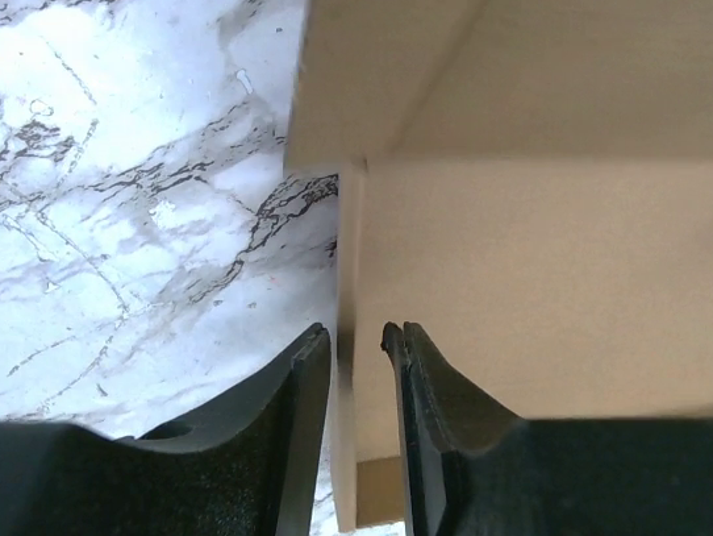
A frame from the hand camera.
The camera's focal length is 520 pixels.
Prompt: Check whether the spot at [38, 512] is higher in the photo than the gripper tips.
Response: no

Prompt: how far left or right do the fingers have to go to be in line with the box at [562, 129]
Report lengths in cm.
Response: right 6.6 centimeters

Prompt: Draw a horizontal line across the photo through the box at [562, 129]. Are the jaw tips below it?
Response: yes

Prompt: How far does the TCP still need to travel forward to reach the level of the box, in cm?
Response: around 6.3 centimeters

